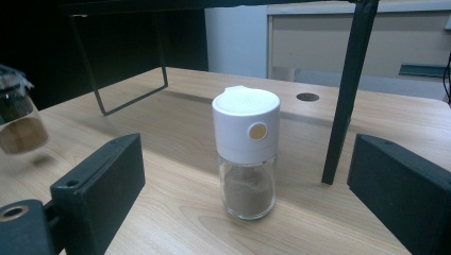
**Let's figure out how wide the white lid at x=245, y=105 is.**
58 millimeters

**So how far away from us is the white lid at x=245, y=105 in this picture?**
213 millimeters

